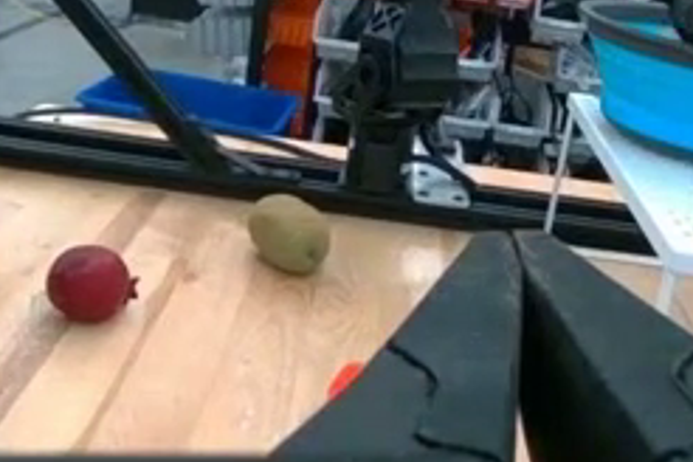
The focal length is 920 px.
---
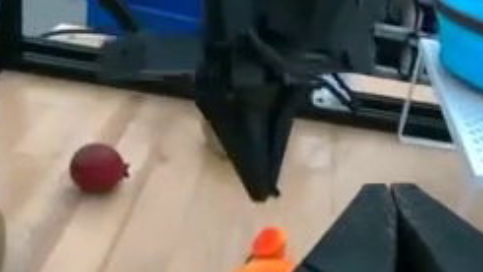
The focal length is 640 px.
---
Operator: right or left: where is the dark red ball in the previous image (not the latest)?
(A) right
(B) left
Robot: B
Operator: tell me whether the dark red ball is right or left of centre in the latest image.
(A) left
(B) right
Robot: A
